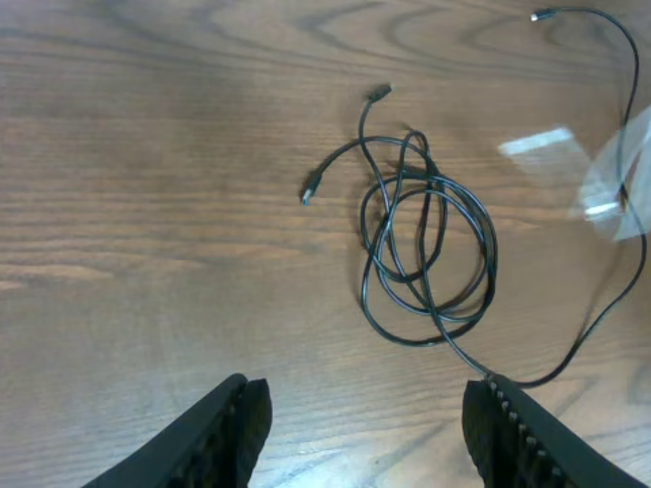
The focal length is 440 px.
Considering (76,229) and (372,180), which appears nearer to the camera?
(76,229)

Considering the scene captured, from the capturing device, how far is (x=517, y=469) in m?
0.076

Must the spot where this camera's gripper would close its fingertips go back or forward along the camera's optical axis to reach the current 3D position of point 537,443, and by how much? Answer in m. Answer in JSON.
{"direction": "back", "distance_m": 0.029}

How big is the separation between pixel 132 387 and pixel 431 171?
1.148 feet

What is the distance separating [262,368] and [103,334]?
131 millimetres

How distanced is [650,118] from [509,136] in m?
0.256

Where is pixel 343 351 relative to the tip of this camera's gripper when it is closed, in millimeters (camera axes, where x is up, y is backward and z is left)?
(-68, -321, -9)

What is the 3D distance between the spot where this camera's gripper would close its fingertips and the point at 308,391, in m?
0.323

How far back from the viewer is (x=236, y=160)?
43.0cm

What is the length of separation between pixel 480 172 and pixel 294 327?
274 mm

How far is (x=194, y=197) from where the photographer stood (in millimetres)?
414

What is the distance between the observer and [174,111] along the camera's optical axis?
426 mm

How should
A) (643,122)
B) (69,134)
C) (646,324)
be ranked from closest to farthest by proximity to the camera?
(69,134), (646,324), (643,122)

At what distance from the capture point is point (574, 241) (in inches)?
19.93

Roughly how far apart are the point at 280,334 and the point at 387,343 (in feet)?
0.343

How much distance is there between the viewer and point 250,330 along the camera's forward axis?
401 millimetres

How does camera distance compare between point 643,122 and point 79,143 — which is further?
point 643,122

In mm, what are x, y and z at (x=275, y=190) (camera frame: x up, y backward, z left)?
(52, -433, 47)

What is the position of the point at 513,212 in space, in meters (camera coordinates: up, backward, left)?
(0.037, -0.494, -0.219)

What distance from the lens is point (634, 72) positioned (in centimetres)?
59.5

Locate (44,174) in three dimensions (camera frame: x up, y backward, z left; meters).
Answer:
(0.058, -0.389, 0.233)

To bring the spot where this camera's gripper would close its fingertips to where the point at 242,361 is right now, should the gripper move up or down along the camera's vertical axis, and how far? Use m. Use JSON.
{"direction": "down", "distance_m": 0.069}

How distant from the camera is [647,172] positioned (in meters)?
0.561

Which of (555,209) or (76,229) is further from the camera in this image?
(555,209)

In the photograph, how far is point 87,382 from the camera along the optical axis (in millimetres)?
365

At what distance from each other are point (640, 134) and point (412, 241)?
39.9cm

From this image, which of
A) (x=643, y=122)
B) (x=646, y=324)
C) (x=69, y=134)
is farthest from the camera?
(x=643, y=122)
